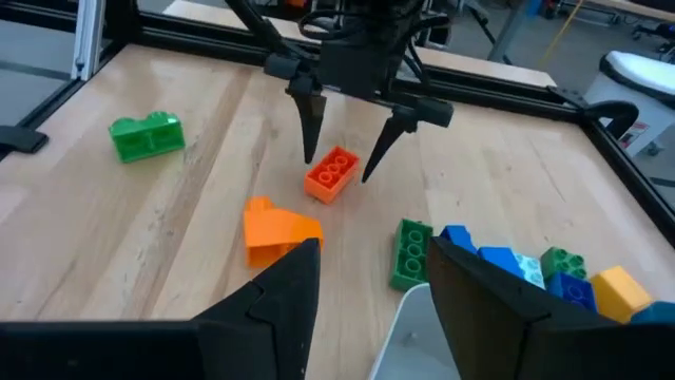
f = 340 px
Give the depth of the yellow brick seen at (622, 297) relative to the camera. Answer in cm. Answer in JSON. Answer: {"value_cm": 29.5}
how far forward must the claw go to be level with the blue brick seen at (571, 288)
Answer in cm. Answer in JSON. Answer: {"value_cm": 15.9}
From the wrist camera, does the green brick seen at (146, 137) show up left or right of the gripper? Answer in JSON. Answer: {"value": "left"}
